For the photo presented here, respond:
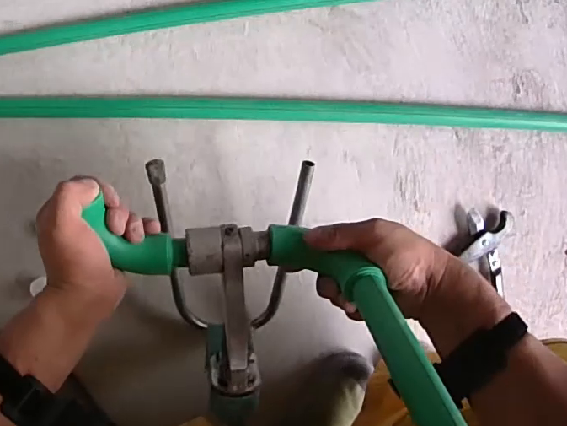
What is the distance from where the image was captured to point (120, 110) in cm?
60.5

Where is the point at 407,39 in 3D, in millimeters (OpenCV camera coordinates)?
(168, -222, 645)

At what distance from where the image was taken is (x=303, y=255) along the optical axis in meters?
0.427

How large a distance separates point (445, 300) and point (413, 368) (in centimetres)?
10.4

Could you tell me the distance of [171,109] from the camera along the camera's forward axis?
2.027 ft

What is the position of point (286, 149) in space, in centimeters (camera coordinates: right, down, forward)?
(0.4, -7.8, 63.8)

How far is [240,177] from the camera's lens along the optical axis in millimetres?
636

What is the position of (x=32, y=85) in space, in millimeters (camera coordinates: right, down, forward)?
(-312, -154, 577)

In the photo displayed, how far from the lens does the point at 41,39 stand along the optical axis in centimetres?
58.3

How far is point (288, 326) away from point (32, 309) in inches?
14.95

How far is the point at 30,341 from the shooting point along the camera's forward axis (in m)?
0.325

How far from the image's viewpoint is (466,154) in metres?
0.677

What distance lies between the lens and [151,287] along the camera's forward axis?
63.3 centimetres

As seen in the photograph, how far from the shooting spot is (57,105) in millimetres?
588

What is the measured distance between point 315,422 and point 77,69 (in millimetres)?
539

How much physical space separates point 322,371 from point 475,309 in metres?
0.342
